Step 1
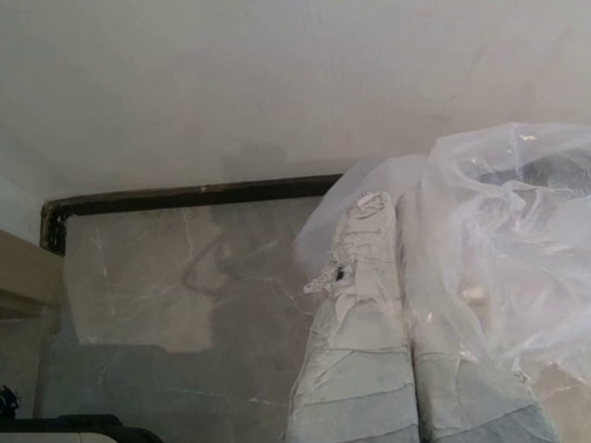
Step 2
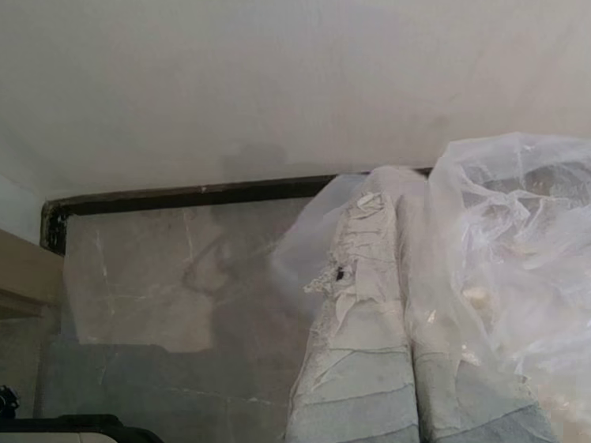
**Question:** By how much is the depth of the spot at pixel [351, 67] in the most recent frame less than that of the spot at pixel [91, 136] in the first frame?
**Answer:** 11.7cm

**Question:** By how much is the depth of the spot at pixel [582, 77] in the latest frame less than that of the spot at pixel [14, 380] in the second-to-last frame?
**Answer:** 20.9cm

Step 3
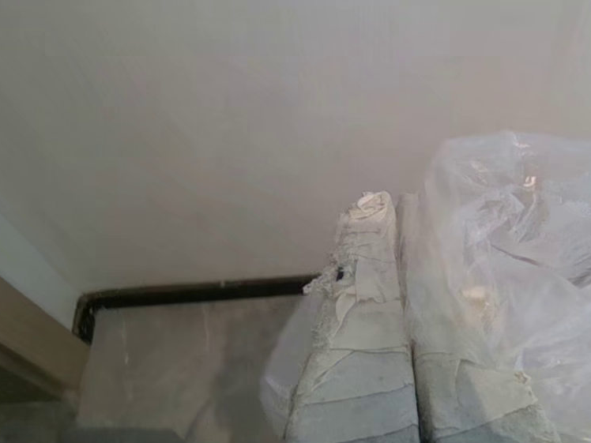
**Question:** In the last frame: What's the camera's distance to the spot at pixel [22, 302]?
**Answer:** around 68.3cm

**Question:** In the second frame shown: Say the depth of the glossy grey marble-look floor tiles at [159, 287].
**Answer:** around 72.5cm

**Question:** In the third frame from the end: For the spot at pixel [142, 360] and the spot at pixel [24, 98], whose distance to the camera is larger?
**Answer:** the spot at pixel [142, 360]

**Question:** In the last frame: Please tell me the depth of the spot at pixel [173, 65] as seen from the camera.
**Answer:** around 48.8cm

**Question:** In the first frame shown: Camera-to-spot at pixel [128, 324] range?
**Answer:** around 71.4cm

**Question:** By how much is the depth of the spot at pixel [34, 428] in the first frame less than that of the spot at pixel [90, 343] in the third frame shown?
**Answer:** 36.1cm

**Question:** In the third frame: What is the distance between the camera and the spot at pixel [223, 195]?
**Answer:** around 64.7cm

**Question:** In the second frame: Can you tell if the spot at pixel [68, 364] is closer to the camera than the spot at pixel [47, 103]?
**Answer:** no

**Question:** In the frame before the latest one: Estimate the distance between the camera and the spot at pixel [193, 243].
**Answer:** around 74.1cm

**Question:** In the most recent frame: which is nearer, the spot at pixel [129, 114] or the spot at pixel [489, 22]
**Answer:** the spot at pixel [489, 22]

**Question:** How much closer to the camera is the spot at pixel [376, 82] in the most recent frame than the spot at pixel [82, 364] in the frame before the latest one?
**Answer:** 20.4cm

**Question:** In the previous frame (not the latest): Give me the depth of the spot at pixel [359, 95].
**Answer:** around 52.8cm

